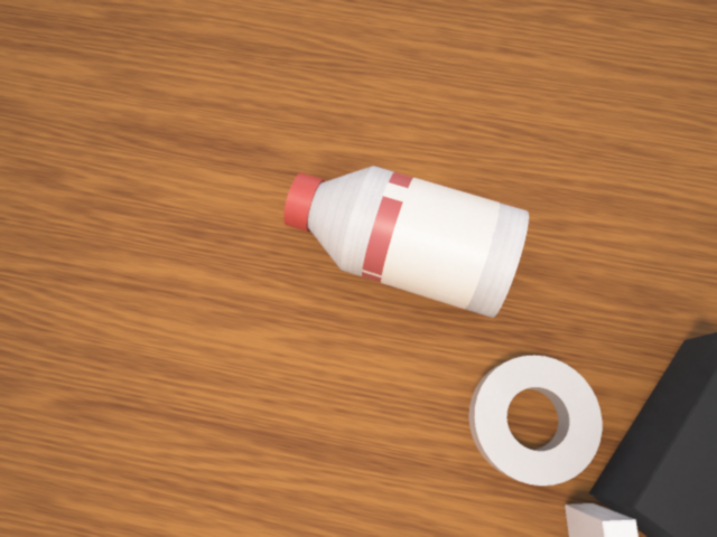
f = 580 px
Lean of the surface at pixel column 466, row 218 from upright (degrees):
76
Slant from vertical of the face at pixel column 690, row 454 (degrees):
90
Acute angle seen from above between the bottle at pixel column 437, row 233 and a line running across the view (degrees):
18
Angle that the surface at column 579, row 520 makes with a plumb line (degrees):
0
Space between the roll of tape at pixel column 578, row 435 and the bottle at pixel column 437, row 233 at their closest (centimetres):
2.4
